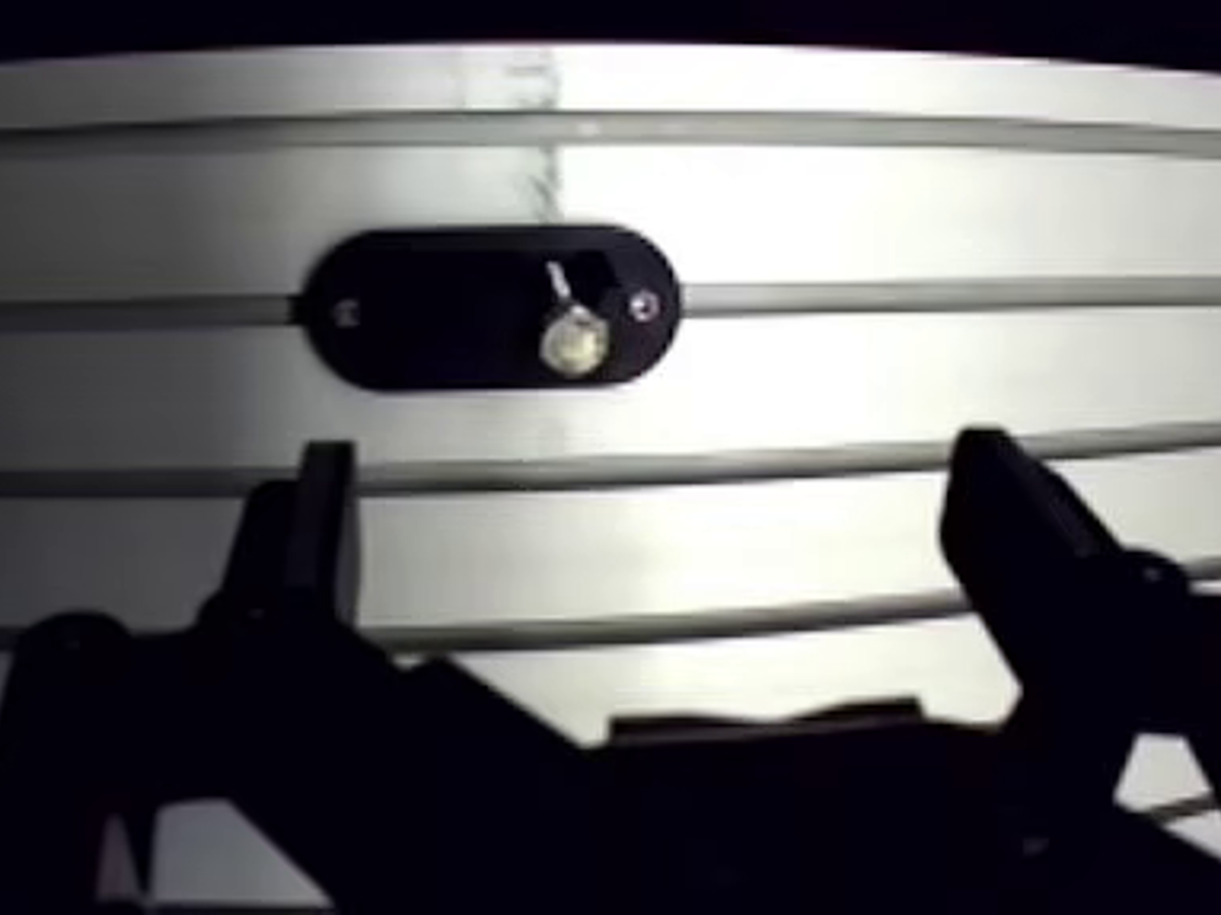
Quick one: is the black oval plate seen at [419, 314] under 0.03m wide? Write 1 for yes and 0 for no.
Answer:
0
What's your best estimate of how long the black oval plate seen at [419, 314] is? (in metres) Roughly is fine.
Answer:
About 0.11m
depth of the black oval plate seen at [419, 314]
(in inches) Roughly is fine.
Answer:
About 13in
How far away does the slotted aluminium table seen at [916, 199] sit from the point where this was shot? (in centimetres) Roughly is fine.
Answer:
About 35cm
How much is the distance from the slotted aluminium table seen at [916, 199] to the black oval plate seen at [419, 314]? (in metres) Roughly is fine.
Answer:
About 0.15m
